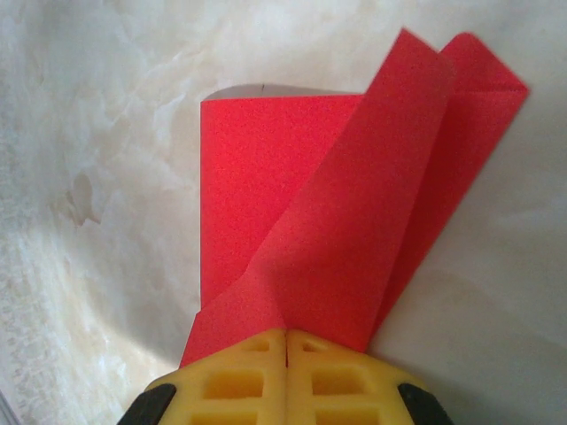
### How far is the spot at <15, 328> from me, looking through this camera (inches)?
15 inches

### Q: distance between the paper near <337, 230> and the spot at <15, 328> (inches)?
17 inches

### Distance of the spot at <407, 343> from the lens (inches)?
3 inches

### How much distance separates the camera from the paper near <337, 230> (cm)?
7 centimeters

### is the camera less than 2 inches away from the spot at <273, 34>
no

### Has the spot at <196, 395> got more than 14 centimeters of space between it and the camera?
no

